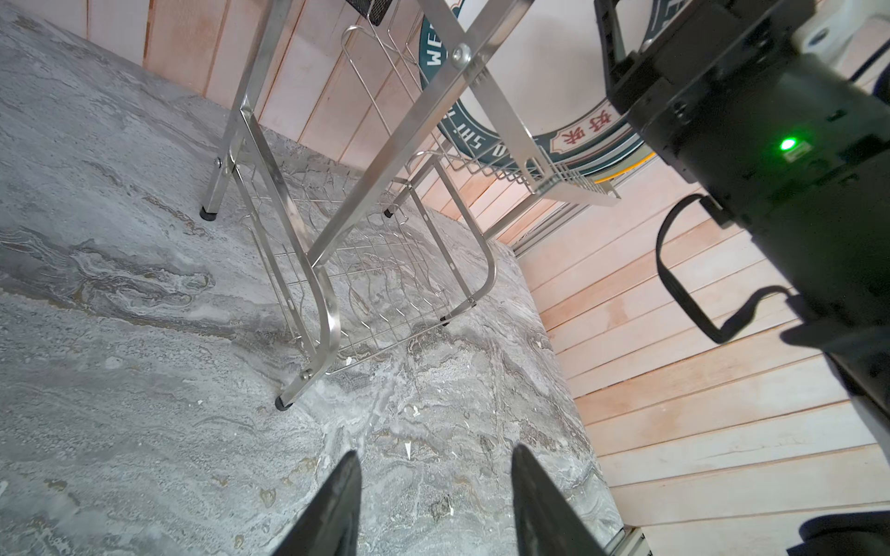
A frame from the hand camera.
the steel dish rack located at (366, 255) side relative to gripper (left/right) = Left
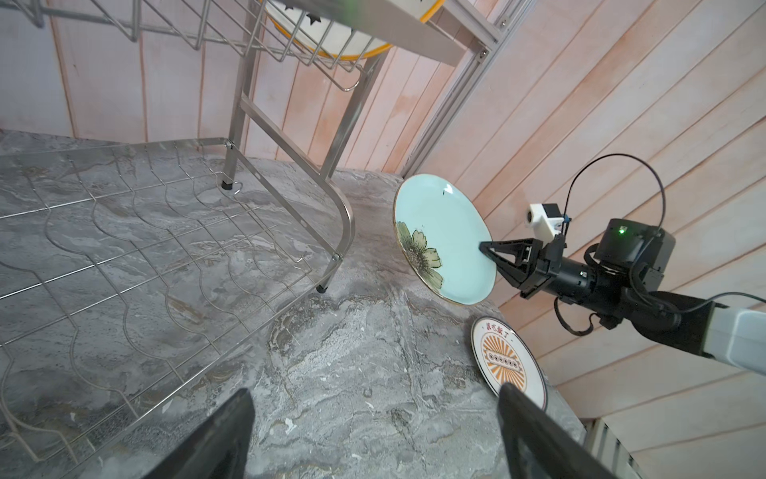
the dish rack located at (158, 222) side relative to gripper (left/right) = Left
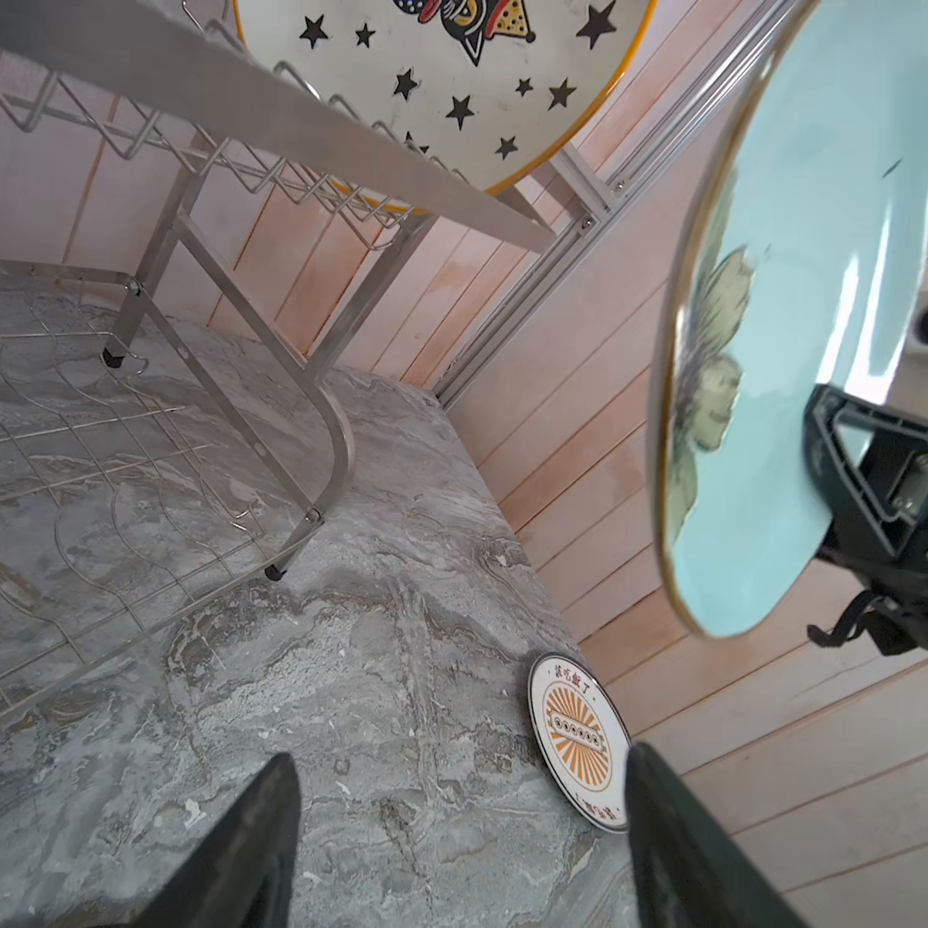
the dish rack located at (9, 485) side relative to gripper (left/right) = Left
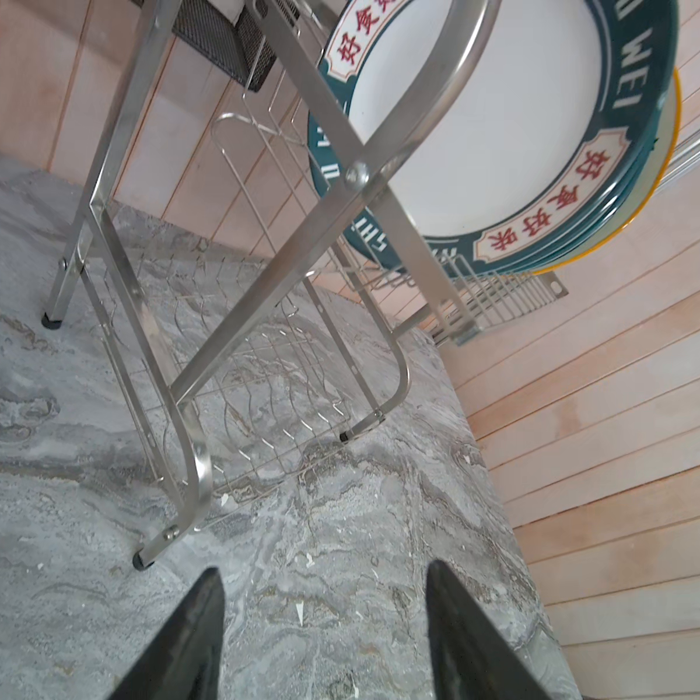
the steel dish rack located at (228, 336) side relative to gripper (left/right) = Left
